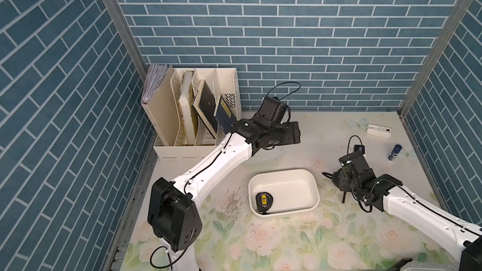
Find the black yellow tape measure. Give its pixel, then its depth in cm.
(264, 200), 90.5 cm
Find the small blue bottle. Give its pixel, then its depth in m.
(397, 148), 0.988 m
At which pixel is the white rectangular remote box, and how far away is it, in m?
(381, 130), 1.138 m
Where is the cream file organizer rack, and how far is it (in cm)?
(189, 112), 93.4 cm
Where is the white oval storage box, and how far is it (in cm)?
(293, 191), 96.2 cm
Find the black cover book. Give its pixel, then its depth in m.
(205, 105), 1.010 m
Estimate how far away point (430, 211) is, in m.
0.51
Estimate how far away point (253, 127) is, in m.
0.60
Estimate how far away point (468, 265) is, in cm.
41.9
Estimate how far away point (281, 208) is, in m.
0.92
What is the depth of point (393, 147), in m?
1.01
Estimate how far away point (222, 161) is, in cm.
52.7
